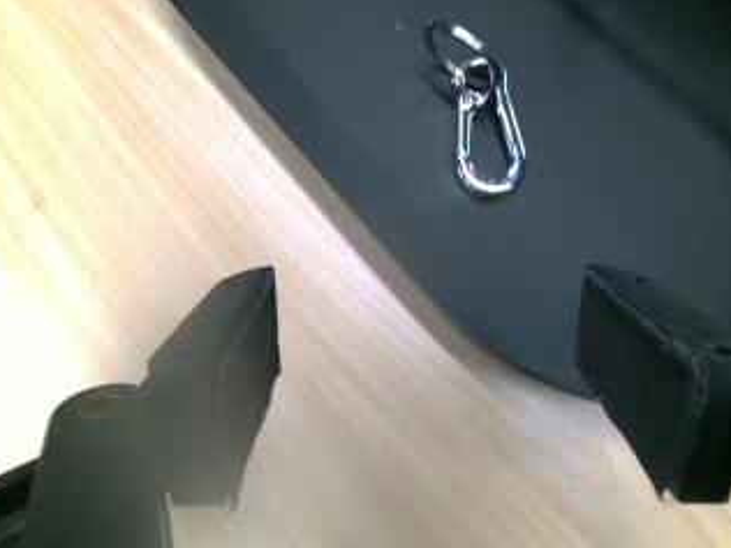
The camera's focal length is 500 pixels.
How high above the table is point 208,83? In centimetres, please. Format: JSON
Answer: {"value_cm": 0.0}
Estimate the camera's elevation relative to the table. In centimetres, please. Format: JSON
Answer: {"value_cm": 17.0}
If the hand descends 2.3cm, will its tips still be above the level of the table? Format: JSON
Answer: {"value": true}
